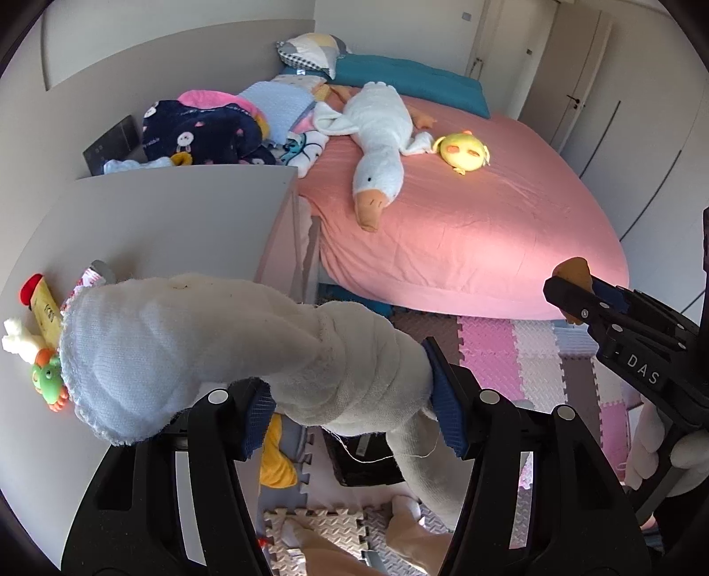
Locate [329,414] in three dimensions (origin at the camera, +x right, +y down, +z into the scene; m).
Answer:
(-0.008, 0.041, 0.078)

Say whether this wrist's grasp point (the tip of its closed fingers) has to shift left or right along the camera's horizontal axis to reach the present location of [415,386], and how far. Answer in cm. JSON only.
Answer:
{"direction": "right", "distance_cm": 2.2}

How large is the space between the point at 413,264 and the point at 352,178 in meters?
0.315

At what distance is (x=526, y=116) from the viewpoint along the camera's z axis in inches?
88.60

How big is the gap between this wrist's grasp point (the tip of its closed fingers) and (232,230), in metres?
0.187

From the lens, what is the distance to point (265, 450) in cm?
66.5

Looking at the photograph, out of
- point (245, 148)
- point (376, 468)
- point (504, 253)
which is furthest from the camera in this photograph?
point (504, 253)

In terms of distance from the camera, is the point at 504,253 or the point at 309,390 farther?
the point at 504,253

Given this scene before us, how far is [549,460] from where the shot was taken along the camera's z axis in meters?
0.050

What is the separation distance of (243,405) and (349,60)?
6.247 ft

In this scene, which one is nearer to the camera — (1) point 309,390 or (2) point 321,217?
(1) point 309,390

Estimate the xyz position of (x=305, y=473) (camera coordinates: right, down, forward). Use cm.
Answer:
(-15.5, 59.6, 69.1)

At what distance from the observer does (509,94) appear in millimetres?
2854

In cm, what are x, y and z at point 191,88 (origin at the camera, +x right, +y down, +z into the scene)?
(-52.0, -61.4, 58.4)

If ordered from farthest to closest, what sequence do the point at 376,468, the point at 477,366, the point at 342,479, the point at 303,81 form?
the point at 303,81
the point at 477,366
the point at 376,468
the point at 342,479

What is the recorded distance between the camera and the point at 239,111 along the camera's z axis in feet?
1.502

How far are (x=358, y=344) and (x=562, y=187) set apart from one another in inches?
58.26

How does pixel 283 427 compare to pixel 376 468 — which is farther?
pixel 283 427

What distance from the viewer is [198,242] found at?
23.3 cm

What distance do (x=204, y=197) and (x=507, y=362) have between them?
1.145 metres

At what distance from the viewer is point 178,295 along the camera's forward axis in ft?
0.166

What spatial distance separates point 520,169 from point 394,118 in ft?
2.183

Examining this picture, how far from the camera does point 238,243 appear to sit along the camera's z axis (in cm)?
23.7

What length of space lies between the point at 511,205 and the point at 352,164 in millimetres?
575

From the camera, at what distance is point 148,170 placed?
299 millimetres

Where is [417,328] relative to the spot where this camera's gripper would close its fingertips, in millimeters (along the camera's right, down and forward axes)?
(239, 142, 900)

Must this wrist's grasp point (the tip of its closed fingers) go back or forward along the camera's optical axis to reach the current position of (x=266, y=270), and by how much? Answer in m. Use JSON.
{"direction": "forward", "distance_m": 0.125}
